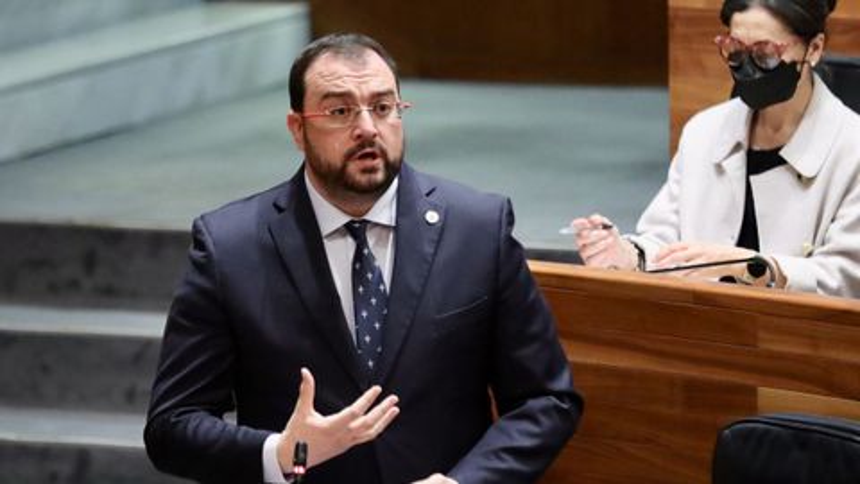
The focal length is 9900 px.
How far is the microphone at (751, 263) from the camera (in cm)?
1465.9
